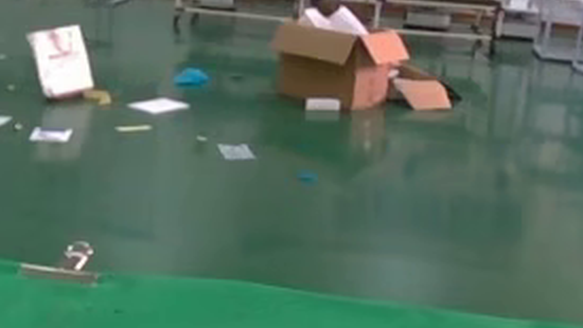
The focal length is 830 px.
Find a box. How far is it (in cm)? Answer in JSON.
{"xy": [325, 62], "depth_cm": 427.0}
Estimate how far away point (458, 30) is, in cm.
495.3
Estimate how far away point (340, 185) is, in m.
3.021
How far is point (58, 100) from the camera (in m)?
3.589
